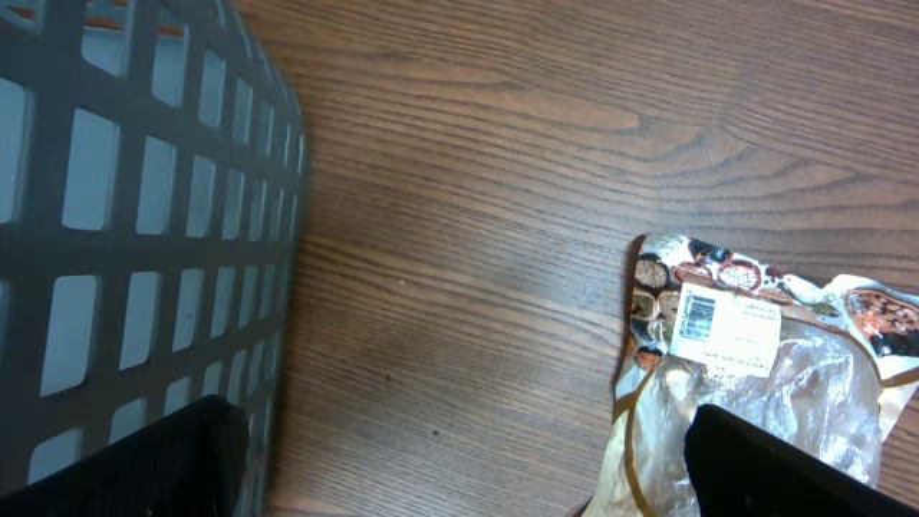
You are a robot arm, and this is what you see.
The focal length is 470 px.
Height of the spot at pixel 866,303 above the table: 3.6 cm
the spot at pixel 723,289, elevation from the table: 3.2 cm
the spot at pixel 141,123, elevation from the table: 17.4 cm
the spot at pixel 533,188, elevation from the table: 0.0 cm
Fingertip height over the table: 19.7 cm
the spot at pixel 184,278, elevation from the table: 14.4 cm
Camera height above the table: 29.2 cm
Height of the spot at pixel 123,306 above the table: 17.3 cm
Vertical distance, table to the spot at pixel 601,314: 0.0 cm
